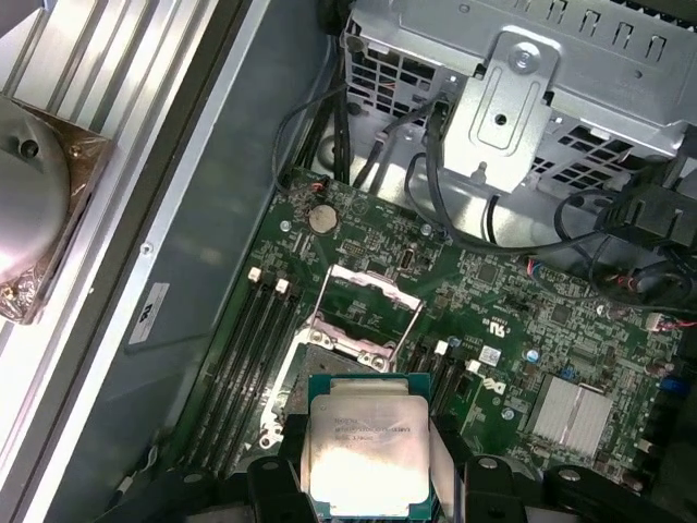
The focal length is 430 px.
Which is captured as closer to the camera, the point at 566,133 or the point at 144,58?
the point at 566,133

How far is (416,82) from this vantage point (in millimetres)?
263

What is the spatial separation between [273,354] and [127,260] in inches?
6.25

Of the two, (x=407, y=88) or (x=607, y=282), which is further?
(x=607, y=282)

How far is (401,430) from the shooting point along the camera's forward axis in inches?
5.95

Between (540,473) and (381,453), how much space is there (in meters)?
0.195

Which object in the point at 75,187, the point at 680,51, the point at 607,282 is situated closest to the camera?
the point at 680,51

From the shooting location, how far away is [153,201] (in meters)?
0.163

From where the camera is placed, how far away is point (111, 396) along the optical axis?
196mm

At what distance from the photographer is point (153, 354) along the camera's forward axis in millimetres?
223

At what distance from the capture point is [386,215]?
0.310 m

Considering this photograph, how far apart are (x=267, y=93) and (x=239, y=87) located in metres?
0.049

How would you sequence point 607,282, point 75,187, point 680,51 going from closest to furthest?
point 680,51 → point 607,282 → point 75,187

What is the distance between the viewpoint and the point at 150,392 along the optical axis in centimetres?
24.4

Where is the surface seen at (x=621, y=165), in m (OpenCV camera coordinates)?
(0.167, -0.061, 0.259)

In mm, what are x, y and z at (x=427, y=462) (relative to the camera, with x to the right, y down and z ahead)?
(28, 68, 150)

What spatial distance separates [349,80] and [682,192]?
210 millimetres

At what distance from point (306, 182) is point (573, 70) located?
0.584ft

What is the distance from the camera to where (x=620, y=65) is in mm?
231

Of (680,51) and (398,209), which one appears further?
(398,209)

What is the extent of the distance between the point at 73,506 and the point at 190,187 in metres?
0.170

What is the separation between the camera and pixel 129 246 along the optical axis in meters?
0.161

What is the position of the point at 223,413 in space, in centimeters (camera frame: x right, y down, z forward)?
(-8.6, 10.3, 30.3)
